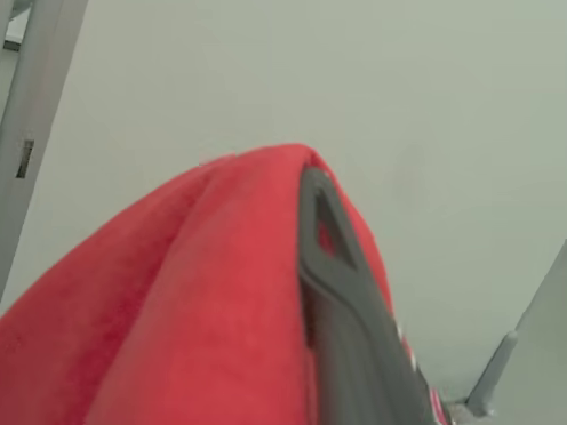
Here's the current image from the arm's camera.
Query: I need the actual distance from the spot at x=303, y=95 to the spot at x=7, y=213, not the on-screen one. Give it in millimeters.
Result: 298 millimetres.
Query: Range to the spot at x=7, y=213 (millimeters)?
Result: 474 millimetres.
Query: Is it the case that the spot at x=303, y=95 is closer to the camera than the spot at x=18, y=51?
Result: No.
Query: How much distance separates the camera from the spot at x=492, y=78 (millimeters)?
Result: 709 millimetres.
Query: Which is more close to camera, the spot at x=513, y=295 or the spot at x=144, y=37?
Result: The spot at x=144, y=37.
